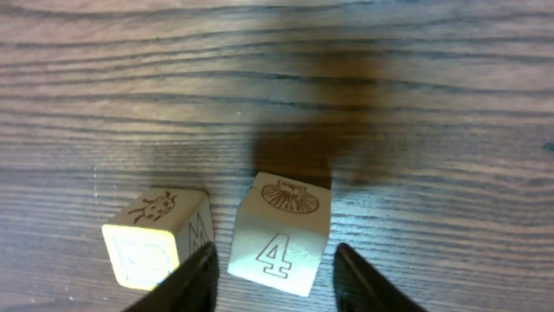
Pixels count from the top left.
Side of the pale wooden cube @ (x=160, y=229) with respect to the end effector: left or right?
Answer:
The pale wooden cube @ (x=160, y=229)? left.
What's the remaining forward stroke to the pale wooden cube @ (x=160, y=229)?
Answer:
That'd be 7 millimetres.
